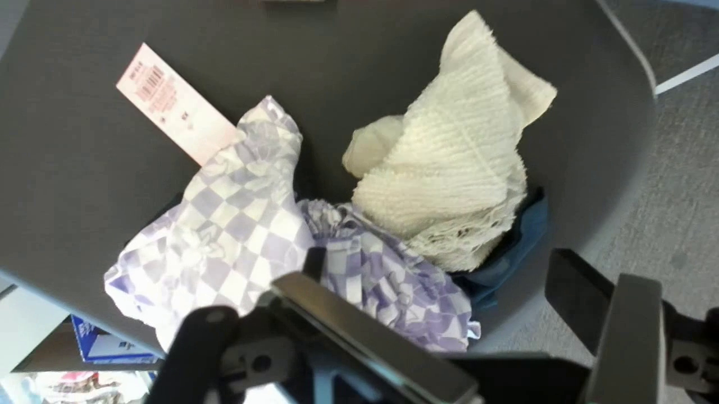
Question: How far from the camera would you say the cream cloth is?
Answer: approx. 227 millimetres

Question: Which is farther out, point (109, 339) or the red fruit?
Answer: There isn't a red fruit in this view.

Question: Point to the pink tag, then give the depth in mm.
Answer: (177, 106), 301 millimetres

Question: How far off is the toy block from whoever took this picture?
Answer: There isn't a toy block in this view.

Question: Report the point-to-point distance between point (400, 264) and the dark blue cloth at (526, 242).
Answer: approx. 124 millimetres

